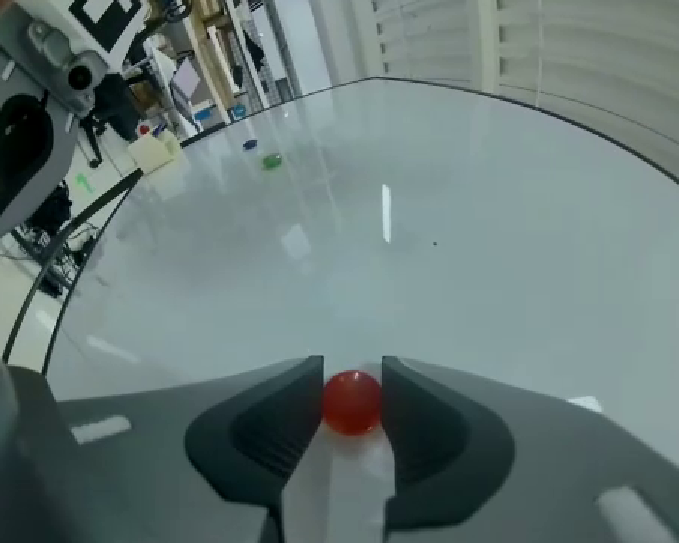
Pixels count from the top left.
closer one (the small red magnet at (353, 403), the point at (238, 54)) = small red magnet at (353, 403)
dist the point at (238, 54) to the point at (338, 382) (inches) = 105.0
the point at (325, 345)–the small red magnet at (353, 403) distance (inches) = 1.4
the point at (281, 451) camera depth (inches) = 2.9
distance the point at (331, 420) to the point at (281, 451) (inches) = 1.5
